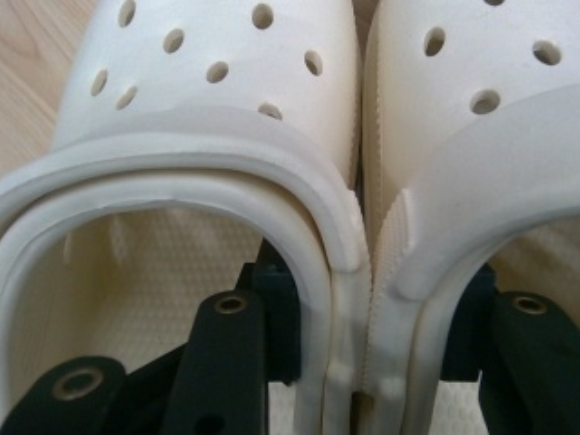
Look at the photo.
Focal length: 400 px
Input: Which is nearer to the camera, would you say: the spot at pixel [9, 162] or the spot at pixel [142, 55]?
Output: the spot at pixel [142, 55]
Input: The spot at pixel [283, 341] closer than the spot at pixel [144, 310]?
Output: yep
Input: Depth check: which is nearer the camera, the spot at pixel [579, 305] or the spot at pixel [294, 359]?
Output: the spot at pixel [294, 359]
Input: How much distance lies between the spot at pixel [142, 55] and the spot at pixel [53, 44], point to point? A rough figure will do.
Output: 15 cm
Input: What distance is the spot at pixel [53, 44] from the camera at? A rough figure will do.
Output: 20 cm
